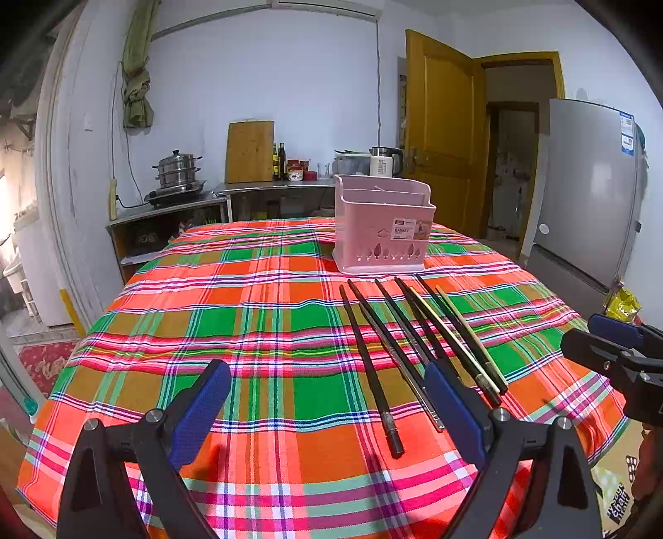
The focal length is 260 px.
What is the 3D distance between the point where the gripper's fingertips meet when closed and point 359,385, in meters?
0.092

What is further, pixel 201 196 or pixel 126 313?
pixel 201 196

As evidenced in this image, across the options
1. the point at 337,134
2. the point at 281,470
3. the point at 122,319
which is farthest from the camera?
the point at 337,134

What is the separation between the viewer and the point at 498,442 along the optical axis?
5.2cm

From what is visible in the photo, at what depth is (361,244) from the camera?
37.2 centimetres

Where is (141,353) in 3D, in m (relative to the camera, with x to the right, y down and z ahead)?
(-0.202, 0.069, 0.214)

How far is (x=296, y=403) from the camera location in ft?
0.615

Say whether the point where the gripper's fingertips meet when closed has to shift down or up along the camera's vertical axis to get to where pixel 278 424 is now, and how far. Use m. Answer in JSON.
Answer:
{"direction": "down", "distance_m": 0.065}

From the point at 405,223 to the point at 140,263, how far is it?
59.24 inches

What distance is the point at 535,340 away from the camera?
0.239m

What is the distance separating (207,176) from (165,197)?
503mm

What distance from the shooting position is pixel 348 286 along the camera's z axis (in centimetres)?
35.4

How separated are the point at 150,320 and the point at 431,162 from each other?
1.883 m

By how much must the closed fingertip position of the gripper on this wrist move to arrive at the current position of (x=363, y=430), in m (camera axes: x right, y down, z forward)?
(0.026, 0.068, 0.036)

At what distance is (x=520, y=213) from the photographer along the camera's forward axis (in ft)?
10.084

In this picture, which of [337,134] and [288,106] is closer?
[288,106]

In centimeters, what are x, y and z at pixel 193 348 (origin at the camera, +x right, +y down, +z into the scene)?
(-14.0, 6.0, 23.3)

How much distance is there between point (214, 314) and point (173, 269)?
18.3cm

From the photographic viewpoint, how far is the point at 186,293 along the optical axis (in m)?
0.320

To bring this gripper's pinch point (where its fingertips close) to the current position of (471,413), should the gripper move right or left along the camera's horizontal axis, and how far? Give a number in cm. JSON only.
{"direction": "right", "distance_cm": 4.8}

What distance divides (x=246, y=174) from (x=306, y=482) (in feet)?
5.804

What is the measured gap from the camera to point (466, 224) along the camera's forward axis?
6.418 feet

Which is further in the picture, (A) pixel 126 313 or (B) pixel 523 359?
(A) pixel 126 313

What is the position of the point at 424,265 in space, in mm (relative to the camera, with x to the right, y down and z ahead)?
(169, -44, 430)

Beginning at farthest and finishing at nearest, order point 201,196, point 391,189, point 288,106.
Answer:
1. point 288,106
2. point 201,196
3. point 391,189

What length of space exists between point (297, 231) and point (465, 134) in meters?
1.868

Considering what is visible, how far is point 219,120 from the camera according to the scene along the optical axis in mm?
1345
